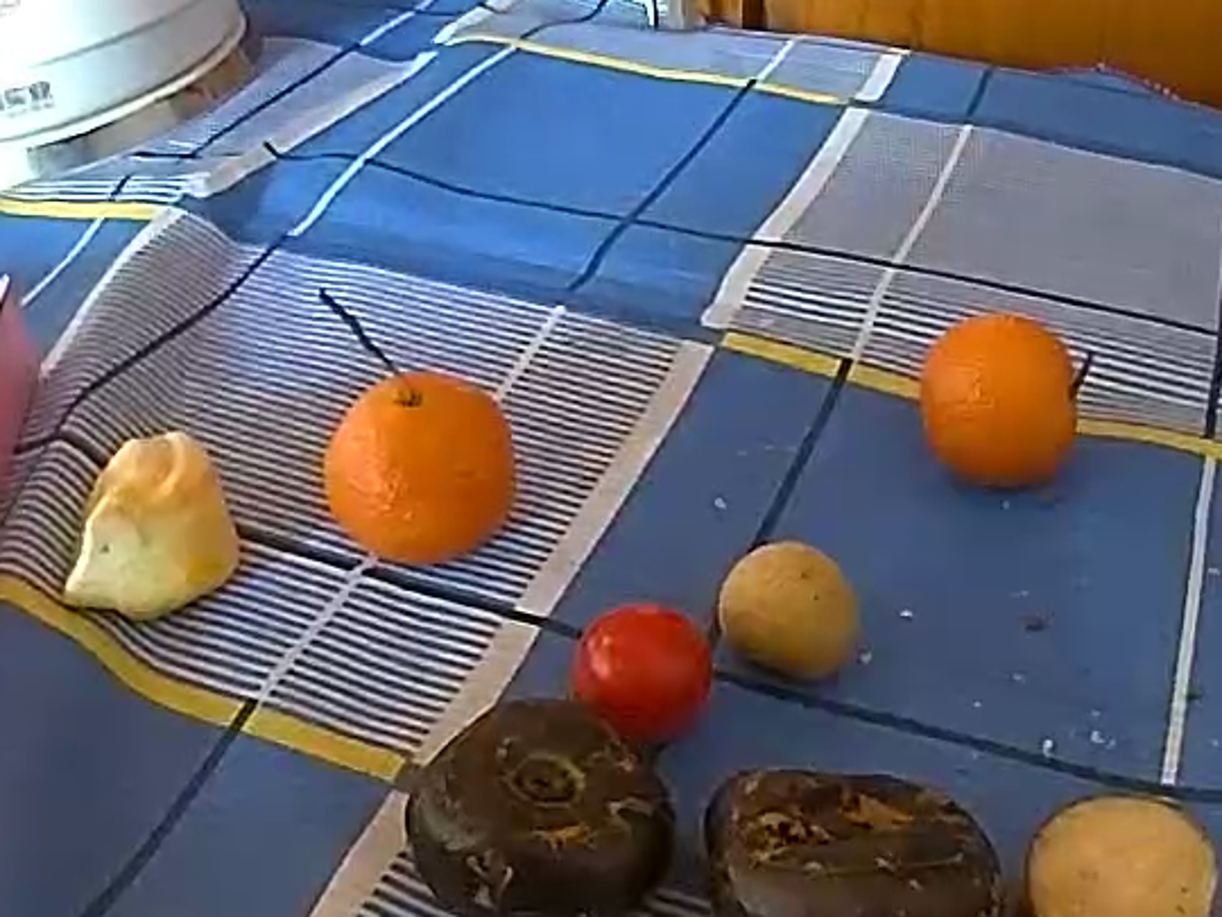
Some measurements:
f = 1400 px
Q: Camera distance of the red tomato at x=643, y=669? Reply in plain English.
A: Looks like 25.1 cm.
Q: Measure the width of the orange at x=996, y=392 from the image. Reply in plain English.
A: roughly 3.5 cm
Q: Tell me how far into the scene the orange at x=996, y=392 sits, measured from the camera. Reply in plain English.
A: Maybe 30.5 cm.
